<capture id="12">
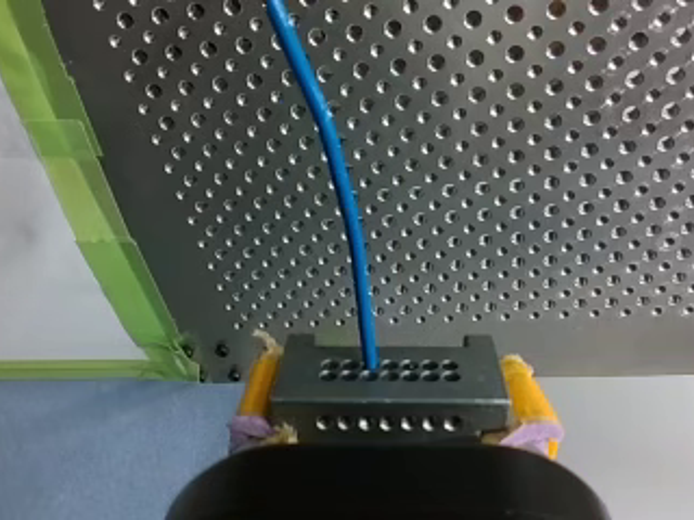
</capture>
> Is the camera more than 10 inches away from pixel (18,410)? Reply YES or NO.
YES
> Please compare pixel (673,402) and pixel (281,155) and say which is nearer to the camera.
Pixel (281,155)
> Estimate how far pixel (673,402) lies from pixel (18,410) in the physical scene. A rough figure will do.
24 inches
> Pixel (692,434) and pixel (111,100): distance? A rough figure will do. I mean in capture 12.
21 inches
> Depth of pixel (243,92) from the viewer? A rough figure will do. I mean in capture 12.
15 inches
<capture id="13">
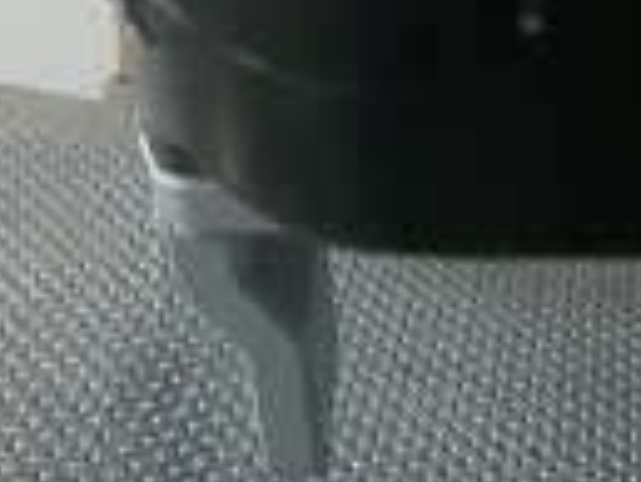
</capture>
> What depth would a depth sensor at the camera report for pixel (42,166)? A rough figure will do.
41 inches
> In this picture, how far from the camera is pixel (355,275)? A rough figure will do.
38 inches
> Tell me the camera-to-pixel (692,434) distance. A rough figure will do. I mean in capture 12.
22 inches
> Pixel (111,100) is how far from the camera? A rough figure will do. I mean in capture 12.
15 inches
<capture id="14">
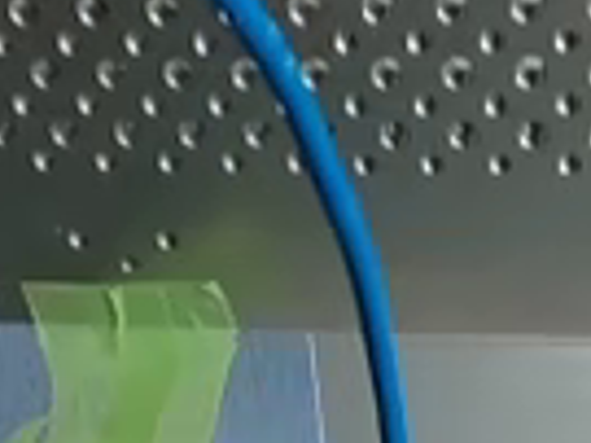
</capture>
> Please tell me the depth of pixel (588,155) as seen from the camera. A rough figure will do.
15 inches
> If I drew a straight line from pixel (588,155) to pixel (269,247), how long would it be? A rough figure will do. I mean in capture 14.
4 inches
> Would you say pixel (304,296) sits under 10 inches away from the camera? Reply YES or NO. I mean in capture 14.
NO
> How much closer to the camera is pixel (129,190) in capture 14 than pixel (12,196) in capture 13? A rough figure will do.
23 inches
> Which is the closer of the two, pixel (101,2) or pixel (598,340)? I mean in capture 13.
Pixel (598,340)
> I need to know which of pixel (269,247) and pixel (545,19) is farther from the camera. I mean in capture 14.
Pixel (269,247)
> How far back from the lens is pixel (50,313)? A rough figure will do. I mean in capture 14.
18 inches
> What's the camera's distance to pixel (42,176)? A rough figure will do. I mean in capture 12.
17 inches
